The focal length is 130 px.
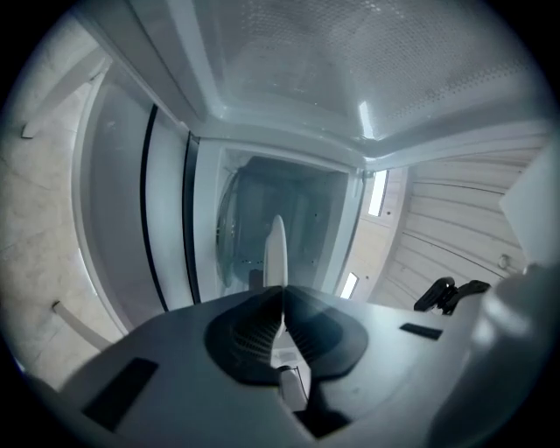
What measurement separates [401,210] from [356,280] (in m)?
1.139

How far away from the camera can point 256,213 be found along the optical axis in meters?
0.428

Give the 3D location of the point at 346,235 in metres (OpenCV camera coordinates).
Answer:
(0.094, 0.020, 0.180)

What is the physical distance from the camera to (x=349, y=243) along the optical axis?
182 millimetres

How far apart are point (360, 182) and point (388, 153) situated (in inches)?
2.41

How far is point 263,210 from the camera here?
42.7cm

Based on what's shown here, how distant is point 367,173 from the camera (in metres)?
0.141

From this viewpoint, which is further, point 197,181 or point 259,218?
point 259,218

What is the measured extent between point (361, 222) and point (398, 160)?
2.469m

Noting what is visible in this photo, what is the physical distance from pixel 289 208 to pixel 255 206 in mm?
112

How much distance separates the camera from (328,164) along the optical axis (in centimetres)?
14.5

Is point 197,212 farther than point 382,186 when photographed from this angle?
No

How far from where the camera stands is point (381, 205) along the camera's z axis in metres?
1.467

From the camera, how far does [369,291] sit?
1588 mm

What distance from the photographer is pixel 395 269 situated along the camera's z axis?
1.408 meters

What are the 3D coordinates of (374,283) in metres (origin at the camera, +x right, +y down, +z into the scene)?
(1.315, 0.873, 1.541)

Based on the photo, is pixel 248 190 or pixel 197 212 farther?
pixel 248 190
